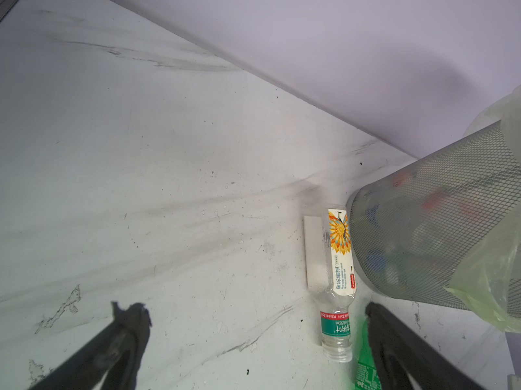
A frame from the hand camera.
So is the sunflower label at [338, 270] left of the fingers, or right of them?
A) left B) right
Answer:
B
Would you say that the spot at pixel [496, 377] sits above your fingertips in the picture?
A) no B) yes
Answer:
A
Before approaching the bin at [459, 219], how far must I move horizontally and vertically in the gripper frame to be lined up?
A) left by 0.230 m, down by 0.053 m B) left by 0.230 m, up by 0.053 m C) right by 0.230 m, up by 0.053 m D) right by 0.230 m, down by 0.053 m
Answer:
D
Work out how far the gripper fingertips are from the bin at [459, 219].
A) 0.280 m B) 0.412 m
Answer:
A
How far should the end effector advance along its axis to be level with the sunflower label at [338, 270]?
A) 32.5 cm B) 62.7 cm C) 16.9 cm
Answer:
C
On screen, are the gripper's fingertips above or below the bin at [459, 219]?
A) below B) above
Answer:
A
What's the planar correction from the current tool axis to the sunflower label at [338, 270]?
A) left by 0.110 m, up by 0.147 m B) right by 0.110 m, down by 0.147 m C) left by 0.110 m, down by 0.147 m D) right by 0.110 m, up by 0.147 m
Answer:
B
